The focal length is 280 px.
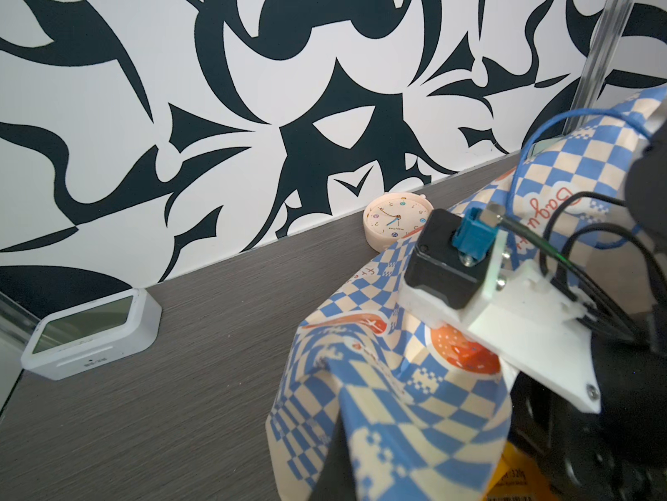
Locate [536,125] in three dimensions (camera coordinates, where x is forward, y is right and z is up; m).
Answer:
(0.623, 0.498, 0.286)

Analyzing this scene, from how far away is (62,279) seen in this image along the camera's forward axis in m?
0.50

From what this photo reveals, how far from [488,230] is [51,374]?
53.9 centimetres

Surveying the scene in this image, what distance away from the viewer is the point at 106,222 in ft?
1.54

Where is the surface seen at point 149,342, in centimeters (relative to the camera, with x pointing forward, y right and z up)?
(42.4, -25.3, -11.8)

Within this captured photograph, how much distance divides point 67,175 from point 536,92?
34.21 inches

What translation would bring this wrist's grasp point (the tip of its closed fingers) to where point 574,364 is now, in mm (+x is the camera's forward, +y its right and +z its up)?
(16, 95, 1)

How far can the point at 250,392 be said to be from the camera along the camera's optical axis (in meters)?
0.35

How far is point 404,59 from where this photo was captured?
0.46 metres

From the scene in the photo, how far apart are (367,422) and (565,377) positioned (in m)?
0.09

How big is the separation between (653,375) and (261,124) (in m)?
0.49

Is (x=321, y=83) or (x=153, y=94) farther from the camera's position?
(x=321, y=83)

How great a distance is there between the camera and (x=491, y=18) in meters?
0.46

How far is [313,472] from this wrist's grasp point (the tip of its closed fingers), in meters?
0.05

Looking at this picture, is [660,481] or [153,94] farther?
[153,94]

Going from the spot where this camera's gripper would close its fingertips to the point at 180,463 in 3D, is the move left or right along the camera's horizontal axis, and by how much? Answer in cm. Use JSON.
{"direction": "left", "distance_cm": 16.6}

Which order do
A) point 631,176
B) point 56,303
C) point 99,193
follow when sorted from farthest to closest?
point 56,303, point 99,193, point 631,176

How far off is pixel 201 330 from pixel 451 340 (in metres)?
0.39

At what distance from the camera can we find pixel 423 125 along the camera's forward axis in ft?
1.77

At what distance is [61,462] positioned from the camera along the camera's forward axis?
34.4cm

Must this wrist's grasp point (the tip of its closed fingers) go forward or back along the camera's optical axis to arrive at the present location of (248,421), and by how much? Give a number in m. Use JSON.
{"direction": "forward", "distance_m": 0.234}

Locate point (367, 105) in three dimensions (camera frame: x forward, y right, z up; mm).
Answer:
(487, 64, 244)

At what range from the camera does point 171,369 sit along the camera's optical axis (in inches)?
15.51

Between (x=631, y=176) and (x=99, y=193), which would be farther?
(x=99, y=193)

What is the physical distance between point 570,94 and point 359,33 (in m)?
0.56

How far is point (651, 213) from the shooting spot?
5.5cm

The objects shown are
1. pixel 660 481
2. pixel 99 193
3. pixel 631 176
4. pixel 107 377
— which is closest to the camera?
pixel 631 176
